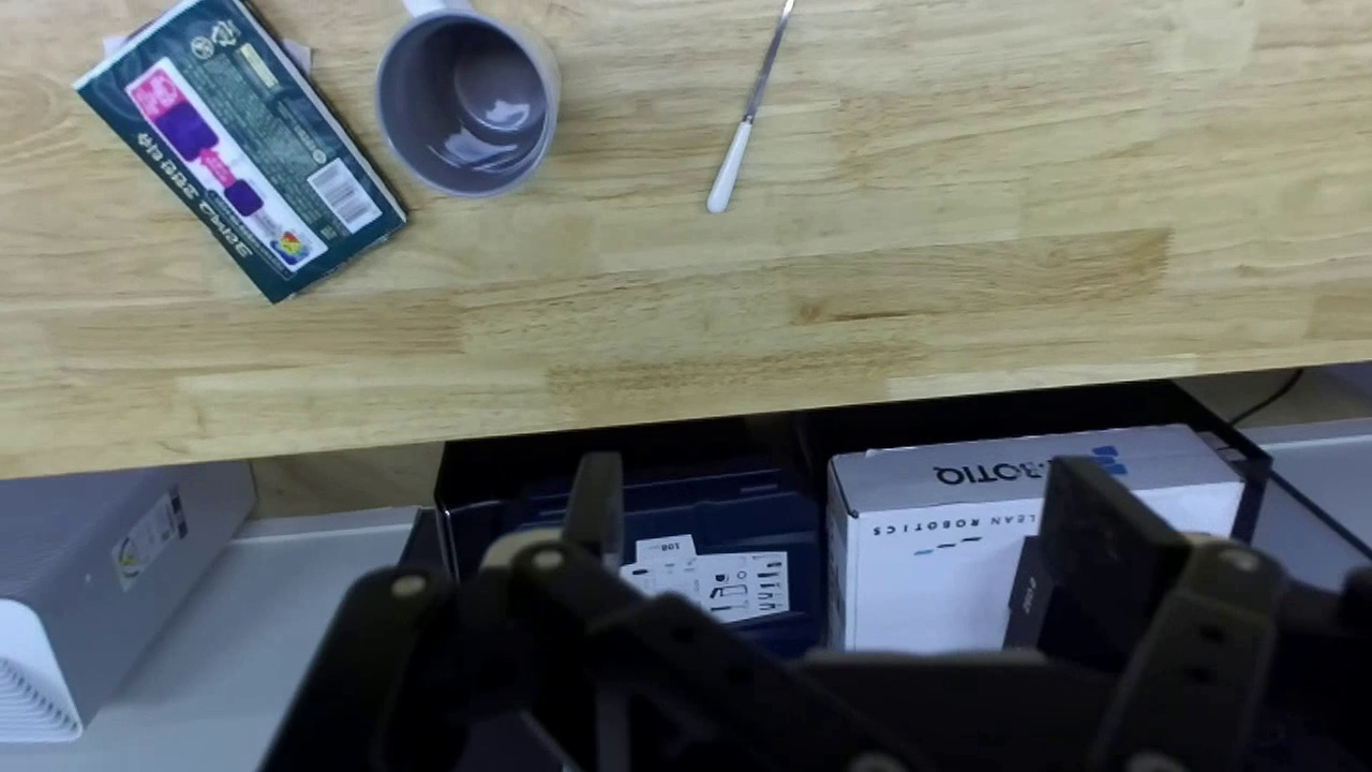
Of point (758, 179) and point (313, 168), point (313, 168) is higher.
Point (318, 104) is 2.1 centimetres above the table.
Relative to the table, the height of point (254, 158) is 3.2 centimetres.
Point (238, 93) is 2.9 centimetres above the table.
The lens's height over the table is 52.3 centimetres.
